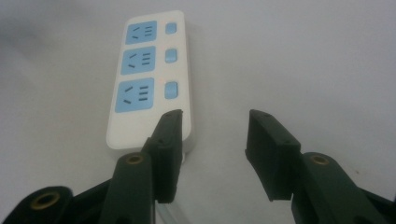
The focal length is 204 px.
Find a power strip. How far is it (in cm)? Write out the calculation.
Pixel: (149, 78)
Opposite edges: (115, 82), (188, 76)
Size in pixels = √((188 − 115)² + (82 − 76)²) = 73 px
True size ≈ 7.0 cm
Depth = focal length × true size ÷ size in pixels = 204 × 7.0 ÷ 73 = 19.6 cm
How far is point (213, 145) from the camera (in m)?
0.182
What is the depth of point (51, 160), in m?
0.192
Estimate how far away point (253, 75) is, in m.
0.213
